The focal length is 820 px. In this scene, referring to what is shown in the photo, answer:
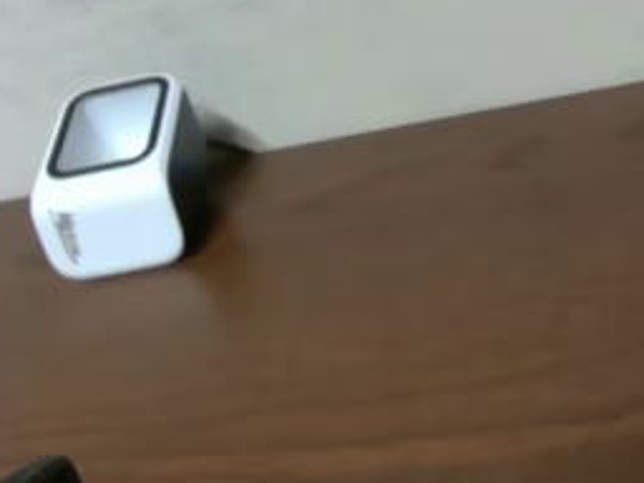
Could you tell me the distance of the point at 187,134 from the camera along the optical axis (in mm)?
562

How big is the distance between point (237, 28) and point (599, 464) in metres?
0.418

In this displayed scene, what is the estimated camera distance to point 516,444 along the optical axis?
0.315m

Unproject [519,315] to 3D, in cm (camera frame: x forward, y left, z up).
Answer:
(38.0, -9.4, -3.5)

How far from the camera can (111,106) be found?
56.2 centimetres

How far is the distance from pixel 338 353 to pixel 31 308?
0.223m

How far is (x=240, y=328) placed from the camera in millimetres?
447

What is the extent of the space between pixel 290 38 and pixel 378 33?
6.3 cm

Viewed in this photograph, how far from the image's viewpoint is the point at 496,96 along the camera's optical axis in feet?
1.936

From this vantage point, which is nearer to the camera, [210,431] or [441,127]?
[210,431]

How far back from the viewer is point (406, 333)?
0.397 metres

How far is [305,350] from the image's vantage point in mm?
411

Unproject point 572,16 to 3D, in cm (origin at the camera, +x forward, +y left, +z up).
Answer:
(55.1, -17.6, 15.9)

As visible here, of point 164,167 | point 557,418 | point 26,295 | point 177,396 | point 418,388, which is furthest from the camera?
point 26,295

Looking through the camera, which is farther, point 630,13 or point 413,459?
point 630,13

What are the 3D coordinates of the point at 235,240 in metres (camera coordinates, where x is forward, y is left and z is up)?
(0.534, 0.052, 0.001)

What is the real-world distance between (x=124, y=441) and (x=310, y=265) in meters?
0.139

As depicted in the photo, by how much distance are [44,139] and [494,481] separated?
488 mm

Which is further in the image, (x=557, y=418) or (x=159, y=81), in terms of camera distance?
(x=159, y=81)

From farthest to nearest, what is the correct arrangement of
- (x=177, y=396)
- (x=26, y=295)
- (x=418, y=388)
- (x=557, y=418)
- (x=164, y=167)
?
1. (x=26, y=295)
2. (x=164, y=167)
3. (x=177, y=396)
4. (x=418, y=388)
5. (x=557, y=418)

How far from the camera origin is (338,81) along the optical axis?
606 mm

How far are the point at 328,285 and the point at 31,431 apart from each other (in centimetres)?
15.8

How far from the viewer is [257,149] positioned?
64.6cm
